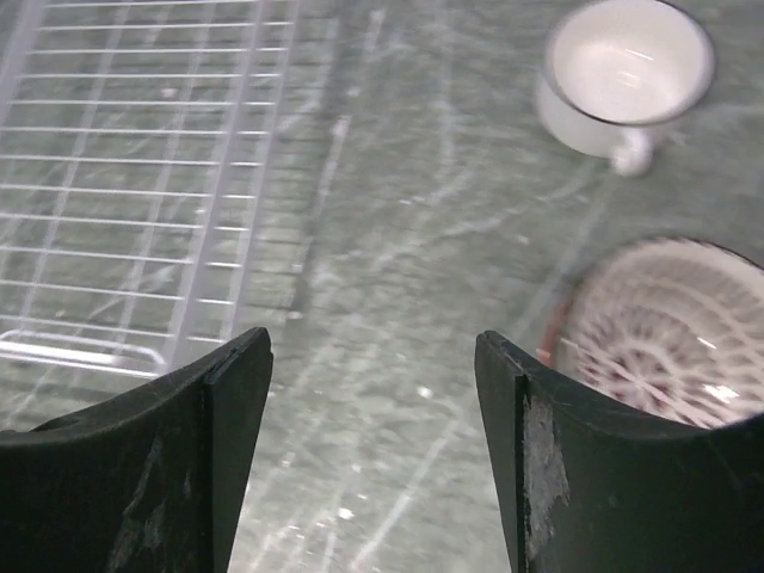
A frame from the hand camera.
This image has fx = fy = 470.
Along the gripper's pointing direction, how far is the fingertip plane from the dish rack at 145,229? The dish rack: 205 millimetres.
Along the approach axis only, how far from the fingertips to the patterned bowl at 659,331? Around 47 millimetres forward.
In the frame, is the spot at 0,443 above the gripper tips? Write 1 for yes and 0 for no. 0.
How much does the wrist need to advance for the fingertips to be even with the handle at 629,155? I'd say 182 millimetres.
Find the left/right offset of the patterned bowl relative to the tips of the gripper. It comes to 137 millimetres right.
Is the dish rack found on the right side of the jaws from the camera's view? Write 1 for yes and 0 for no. 0
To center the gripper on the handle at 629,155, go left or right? The handle at 629,155? right.
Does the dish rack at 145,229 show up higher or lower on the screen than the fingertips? The dish rack at 145,229 is higher in the image.
